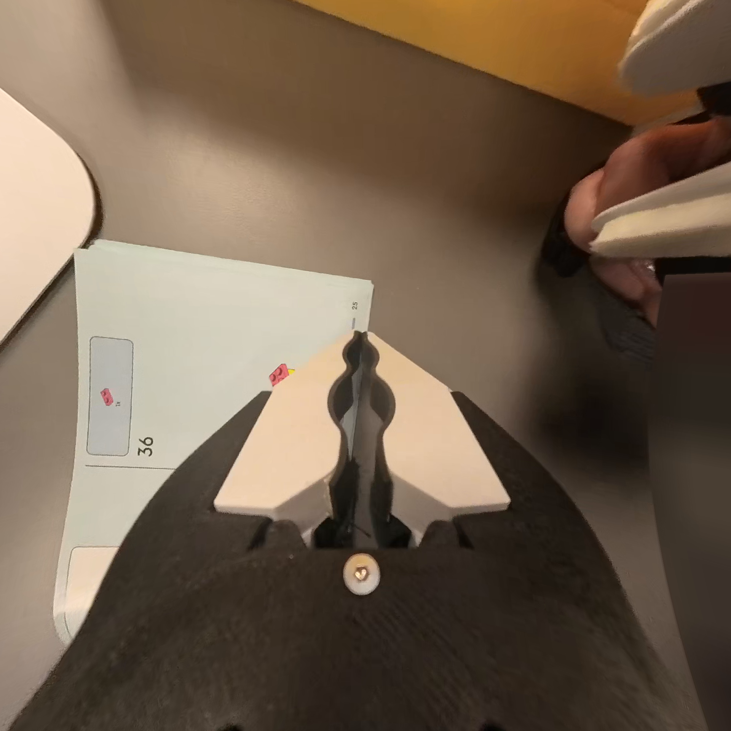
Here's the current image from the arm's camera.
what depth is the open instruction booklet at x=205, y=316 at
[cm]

14.2 centimeters.

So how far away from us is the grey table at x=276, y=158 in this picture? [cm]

13.8 centimeters.

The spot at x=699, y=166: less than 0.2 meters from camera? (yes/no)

Yes.

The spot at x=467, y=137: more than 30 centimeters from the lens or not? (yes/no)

No.

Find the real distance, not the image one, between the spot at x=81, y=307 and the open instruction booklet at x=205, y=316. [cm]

5.1 centimeters.

